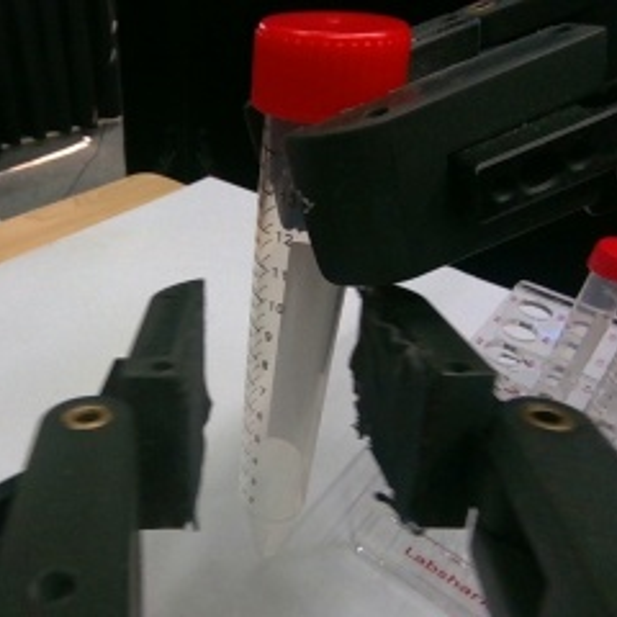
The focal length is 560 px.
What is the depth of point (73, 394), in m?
0.32
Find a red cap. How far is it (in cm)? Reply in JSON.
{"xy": [332, 55], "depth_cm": 7.5}
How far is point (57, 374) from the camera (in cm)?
33.6
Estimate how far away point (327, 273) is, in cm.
8.2
